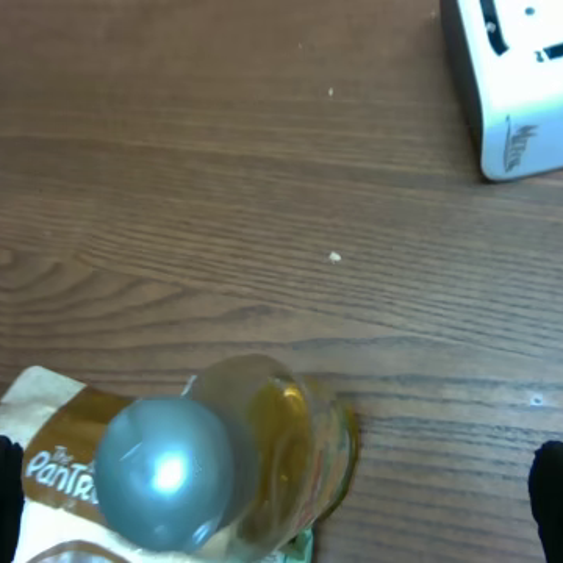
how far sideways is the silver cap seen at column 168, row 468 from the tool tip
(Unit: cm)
Maybe 2.2 cm left.
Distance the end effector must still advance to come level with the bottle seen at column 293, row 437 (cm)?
Approximately 3.8 cm.
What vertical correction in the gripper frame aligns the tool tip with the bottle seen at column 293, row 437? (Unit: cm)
It's 2.7 cm down.
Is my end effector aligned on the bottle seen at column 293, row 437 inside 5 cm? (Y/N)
Y
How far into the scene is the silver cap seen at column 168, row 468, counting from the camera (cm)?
I'd estimate 9.6 cm.
